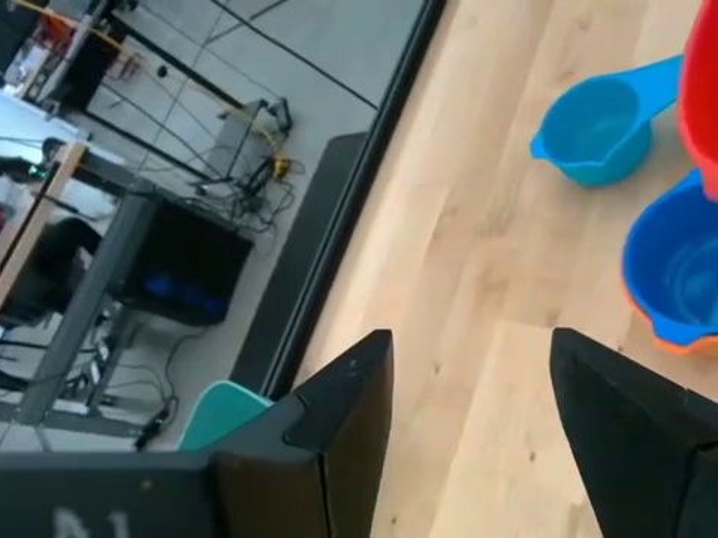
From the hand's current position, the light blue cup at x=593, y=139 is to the right.
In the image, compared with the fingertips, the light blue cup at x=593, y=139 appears higher.
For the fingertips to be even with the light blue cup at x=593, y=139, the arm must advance 0.274 m.
